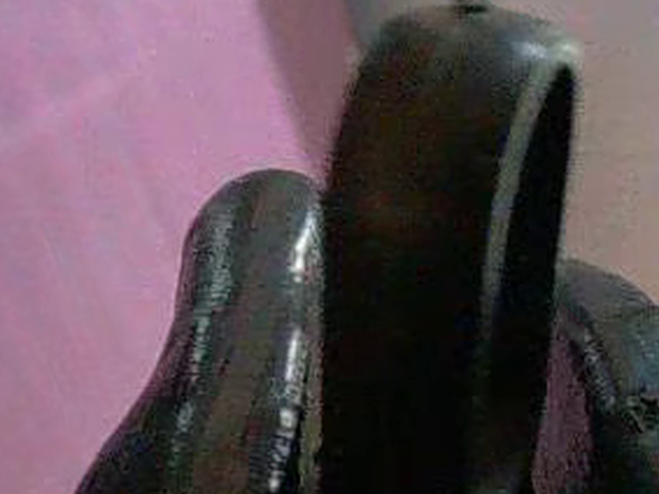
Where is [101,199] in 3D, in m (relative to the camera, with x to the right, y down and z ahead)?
(-0.126, -0.026, 0.526)

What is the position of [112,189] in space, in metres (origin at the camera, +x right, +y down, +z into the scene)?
(-0.121, -0.032, 0.535)

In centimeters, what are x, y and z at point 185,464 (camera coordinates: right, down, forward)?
(-0.9, 1.4, 6.2)

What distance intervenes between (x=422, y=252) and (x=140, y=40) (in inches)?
20.50

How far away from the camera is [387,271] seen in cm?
6.6

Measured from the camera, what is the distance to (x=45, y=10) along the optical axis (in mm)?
498

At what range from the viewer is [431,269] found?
0.066 metres

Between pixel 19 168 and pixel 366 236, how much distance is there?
0.445 metres

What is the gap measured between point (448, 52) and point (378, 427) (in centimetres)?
2.8

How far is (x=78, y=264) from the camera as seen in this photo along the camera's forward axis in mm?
511

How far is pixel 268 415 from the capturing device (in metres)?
0.066

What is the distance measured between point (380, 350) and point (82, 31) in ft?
1.608

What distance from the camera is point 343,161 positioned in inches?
2.74

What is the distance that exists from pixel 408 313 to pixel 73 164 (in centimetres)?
47.0

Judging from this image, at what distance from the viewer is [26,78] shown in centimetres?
48.7

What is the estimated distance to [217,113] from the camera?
618 millimetres

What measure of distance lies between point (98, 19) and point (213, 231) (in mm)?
474

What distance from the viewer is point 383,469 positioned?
0.067 m

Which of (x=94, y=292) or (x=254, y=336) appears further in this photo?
(x=94, y=292)
